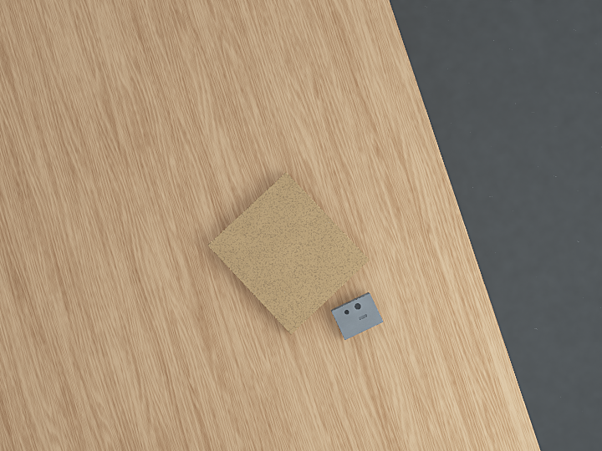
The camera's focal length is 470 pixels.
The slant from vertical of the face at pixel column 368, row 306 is 90 deg.
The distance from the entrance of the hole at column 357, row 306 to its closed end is 0.7 centimeters.
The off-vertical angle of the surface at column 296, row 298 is 90 deg.
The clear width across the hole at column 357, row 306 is 1.0 centimeters.
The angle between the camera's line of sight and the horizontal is 87 deg.
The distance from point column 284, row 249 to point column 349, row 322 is 15.4 centimeters.
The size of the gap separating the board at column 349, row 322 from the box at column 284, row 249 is 1.7 centimeters.
